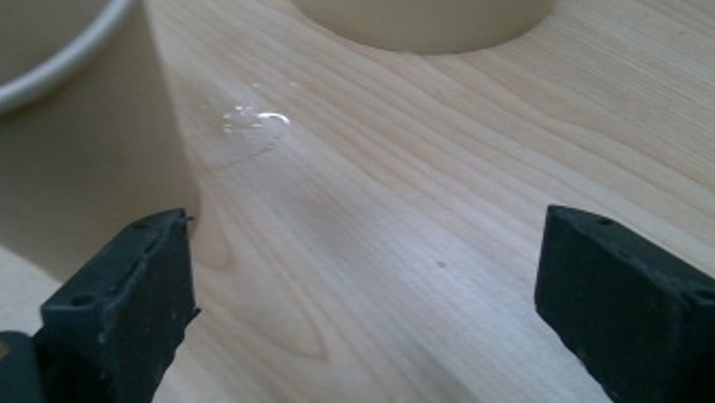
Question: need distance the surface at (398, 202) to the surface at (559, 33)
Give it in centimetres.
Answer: 11.5

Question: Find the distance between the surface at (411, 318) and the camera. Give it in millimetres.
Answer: 136

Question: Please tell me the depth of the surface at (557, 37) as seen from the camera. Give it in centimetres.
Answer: 20.5

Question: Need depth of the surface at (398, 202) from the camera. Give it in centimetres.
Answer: 15.7

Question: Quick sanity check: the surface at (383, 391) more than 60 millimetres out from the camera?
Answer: Yes

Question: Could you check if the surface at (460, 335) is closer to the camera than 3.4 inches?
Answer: No

